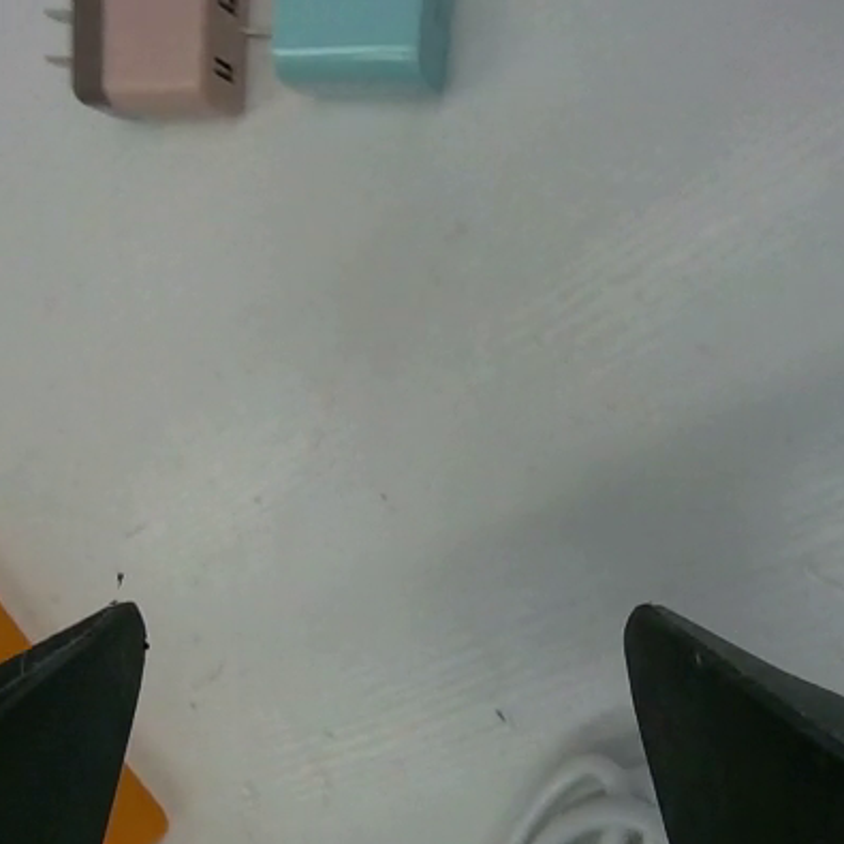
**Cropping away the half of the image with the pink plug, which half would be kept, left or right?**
Right.

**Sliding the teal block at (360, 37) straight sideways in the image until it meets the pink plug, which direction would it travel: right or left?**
Left.

